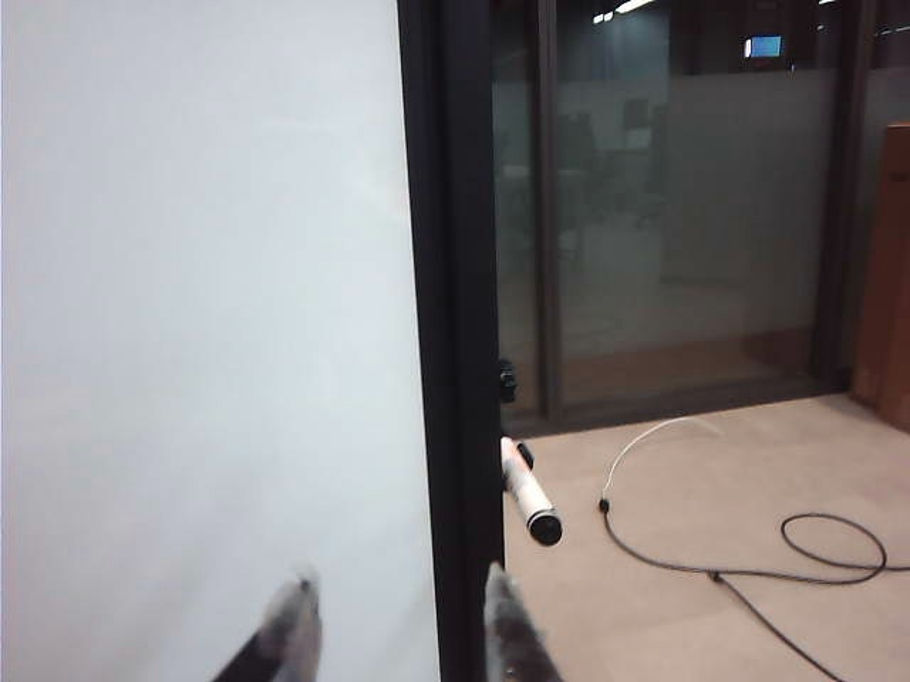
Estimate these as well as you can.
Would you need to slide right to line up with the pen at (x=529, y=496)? yes
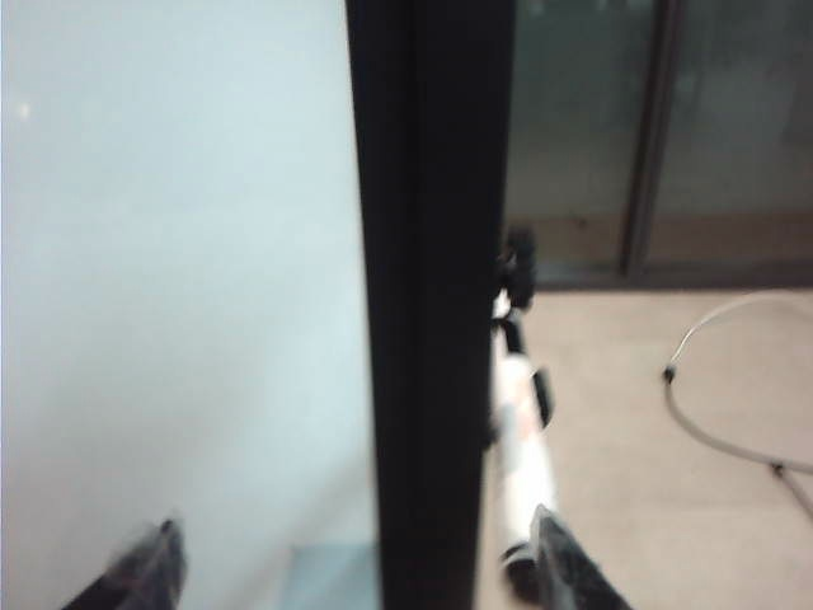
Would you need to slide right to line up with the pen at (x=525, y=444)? yes
